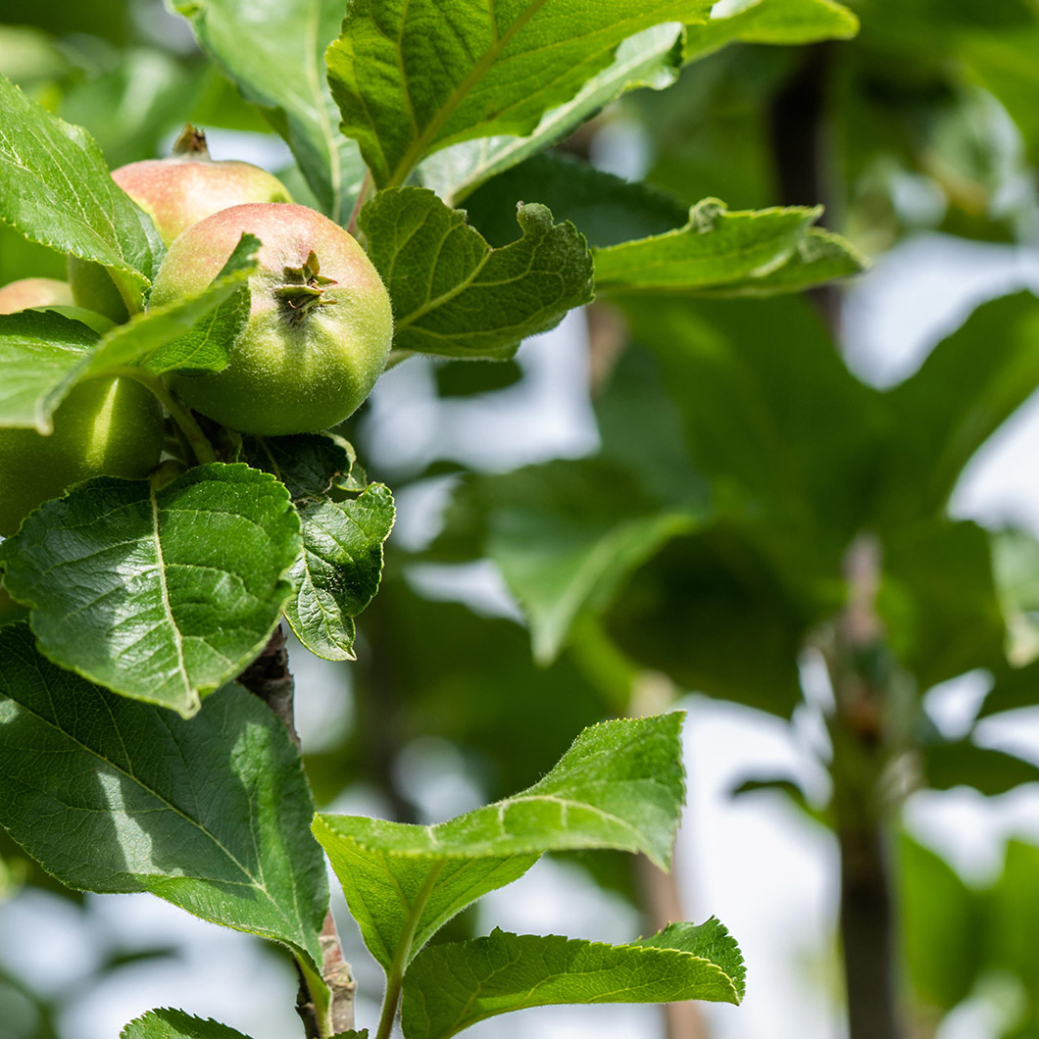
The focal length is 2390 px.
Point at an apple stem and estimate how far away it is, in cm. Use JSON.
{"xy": [176, 415], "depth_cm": 36.6}
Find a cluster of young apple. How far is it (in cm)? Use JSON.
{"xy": [268, 359], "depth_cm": 35.0}
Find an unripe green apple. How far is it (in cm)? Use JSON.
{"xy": [74, 441], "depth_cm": 35.4}
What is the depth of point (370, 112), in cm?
38.7
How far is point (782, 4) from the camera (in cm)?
42.0
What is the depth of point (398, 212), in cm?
36.9
